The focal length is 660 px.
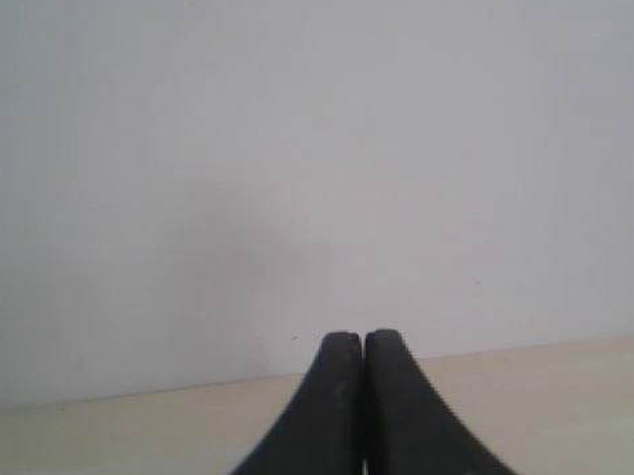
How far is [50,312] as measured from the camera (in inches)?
28.53

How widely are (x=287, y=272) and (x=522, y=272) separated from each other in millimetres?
250

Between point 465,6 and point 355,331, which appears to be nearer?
point 465,6

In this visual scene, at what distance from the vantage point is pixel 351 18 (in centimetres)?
61.0

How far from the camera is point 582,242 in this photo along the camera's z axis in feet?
2.24

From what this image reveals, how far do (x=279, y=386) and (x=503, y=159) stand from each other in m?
0.34

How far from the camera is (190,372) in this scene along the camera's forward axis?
2.451ft

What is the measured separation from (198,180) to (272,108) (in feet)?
0.35

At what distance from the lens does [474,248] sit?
68.8 centimetres

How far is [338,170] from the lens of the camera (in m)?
0.66

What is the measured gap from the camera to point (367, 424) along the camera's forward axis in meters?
0.10

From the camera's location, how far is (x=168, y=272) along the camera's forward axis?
2.307ft

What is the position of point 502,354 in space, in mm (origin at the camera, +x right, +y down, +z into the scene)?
(205, 129, 727)

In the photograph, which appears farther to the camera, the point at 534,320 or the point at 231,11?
the point at 534,320

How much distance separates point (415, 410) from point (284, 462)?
2.0 centimetres

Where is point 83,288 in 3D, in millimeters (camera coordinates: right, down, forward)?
(-244, 53, 713)

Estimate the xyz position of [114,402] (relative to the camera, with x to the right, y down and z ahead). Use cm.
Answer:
(-22.3, 18.1, 76.0)

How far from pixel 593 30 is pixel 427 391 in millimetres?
614

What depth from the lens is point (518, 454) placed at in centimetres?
54.9

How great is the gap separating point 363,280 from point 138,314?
9.56 inches

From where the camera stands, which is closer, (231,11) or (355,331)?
(231,11)
